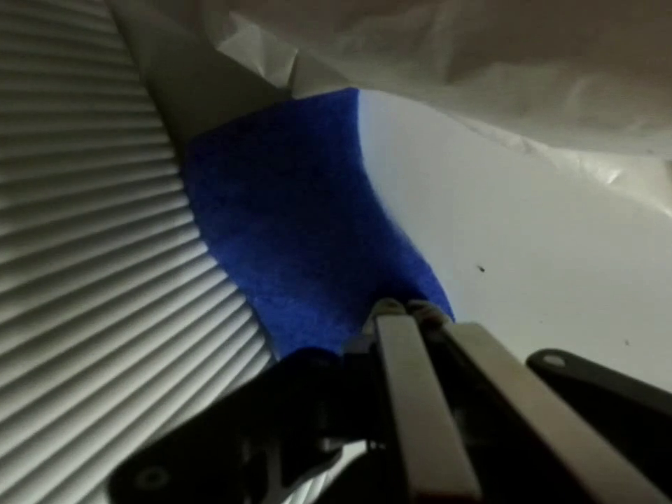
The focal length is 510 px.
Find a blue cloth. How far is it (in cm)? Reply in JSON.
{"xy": [311, 250], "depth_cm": 17.3}
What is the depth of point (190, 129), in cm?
19.5
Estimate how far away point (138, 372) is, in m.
0.152
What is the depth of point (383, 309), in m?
0.155
